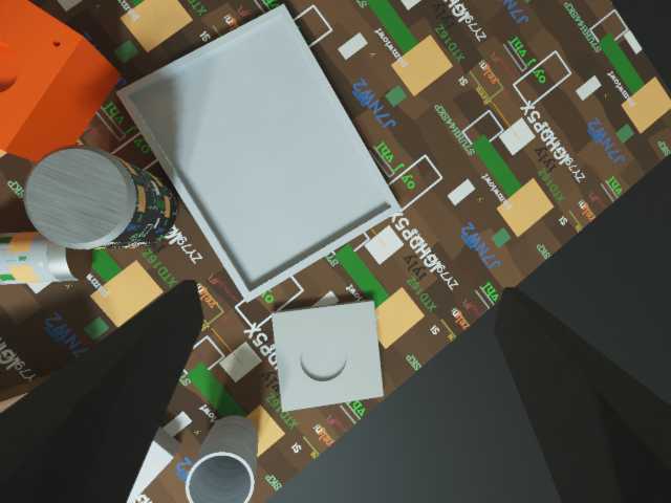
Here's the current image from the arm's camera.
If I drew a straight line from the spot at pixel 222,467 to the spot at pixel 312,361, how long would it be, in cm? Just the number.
14
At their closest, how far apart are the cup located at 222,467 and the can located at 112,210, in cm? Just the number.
19
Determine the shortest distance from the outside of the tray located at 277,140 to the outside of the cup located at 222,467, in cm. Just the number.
12
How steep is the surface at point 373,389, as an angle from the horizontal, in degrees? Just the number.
0
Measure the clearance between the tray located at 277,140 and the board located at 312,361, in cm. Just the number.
2
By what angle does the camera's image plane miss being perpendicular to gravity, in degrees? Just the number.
7
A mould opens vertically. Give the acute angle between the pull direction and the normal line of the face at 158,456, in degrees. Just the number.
0
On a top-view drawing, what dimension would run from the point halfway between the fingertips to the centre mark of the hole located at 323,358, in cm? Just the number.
10
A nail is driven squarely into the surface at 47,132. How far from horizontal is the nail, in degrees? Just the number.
0
